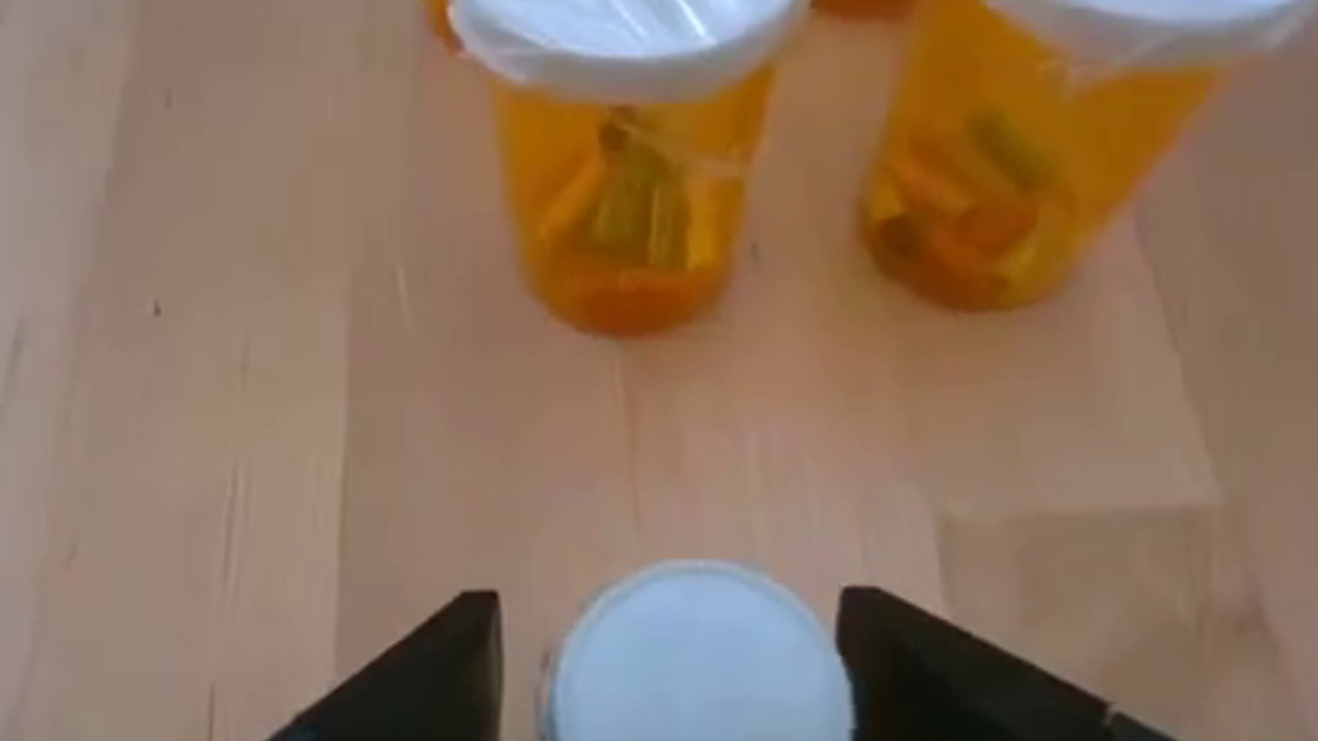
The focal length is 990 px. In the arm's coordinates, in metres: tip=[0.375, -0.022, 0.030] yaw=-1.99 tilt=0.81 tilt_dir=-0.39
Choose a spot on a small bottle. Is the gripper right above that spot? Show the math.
Small bottle: pixel (696, 706)
Where the gripper would land: (697, 641)
Gap right in the image ≈ -0.002 m
Gap up in the image ≈ -0.013 m
Image right, in the arm's axes = (cos(yaw), sin(yaw)) = (cos(-1.99), sin(-1.99)) = (-0.407, -0.913)
Image up, in the arm's axes = (-sin(yaw), cos(yaw)) = (0.913, -0.407)
Move = gap right * image right + gap up * image up = -0.002 * (-0.407, -0.913) + (-0.013) * (0.913, -0.407) = (-0.011, 0.007) m
New position = tip + move = (0.375, -0.022) + (-0.011, 0.007) = (0.364, -0.015) m
Distance to move = sqrt((-0.011)^2 + 0.007^2) = 0.013 m
Lined up (within 0.02 m)? 0.013 < 0.02, so yes
